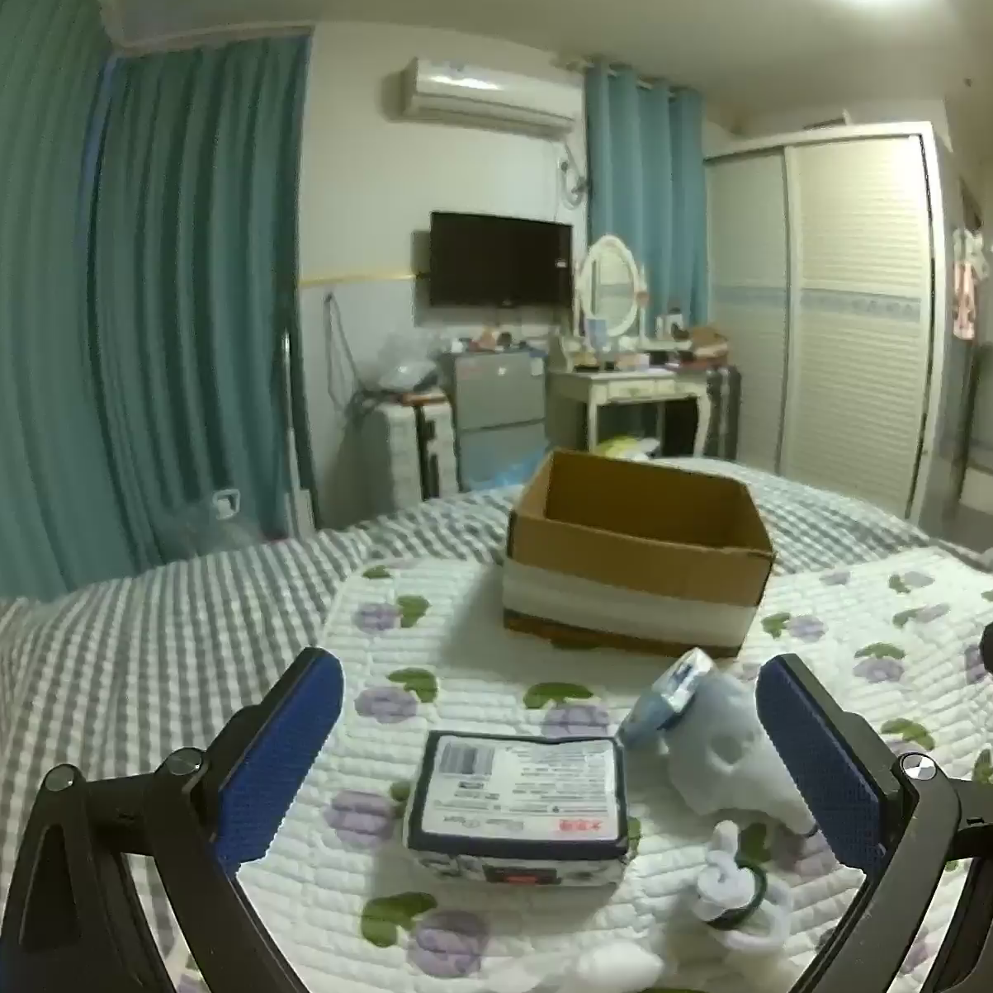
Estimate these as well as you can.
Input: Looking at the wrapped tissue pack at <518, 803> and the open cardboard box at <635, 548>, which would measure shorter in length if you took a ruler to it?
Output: the wrapped tissue pack
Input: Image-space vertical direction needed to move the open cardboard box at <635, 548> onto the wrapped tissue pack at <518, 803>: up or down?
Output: down
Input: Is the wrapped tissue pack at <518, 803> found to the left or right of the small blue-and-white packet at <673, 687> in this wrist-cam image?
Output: left
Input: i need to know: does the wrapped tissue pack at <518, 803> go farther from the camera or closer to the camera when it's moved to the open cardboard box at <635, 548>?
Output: farther
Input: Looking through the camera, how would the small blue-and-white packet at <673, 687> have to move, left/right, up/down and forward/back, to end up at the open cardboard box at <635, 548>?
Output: 1.0 cm left; 7.8 cm up; 8.4 cm forward
